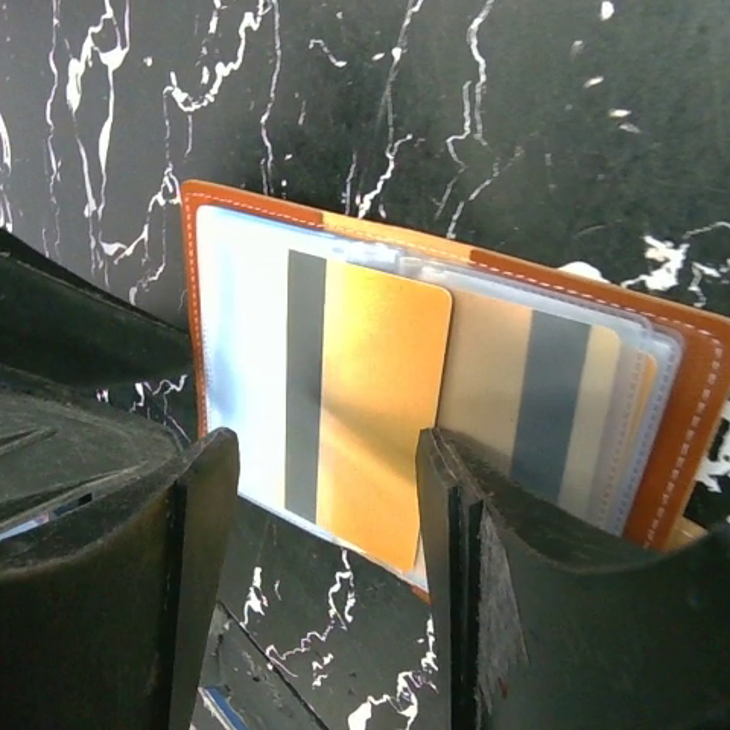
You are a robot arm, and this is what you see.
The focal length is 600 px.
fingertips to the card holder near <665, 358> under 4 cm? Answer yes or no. No
